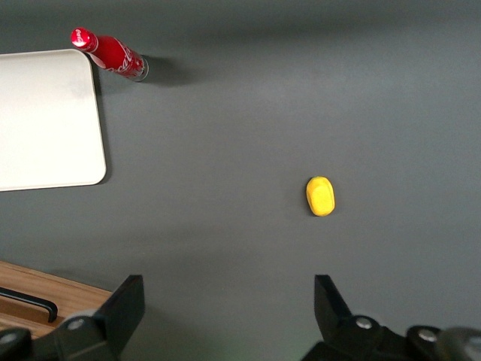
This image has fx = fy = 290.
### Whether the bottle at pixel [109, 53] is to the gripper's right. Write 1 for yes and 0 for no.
0

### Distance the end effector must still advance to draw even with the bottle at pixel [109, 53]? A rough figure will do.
31 cm more.

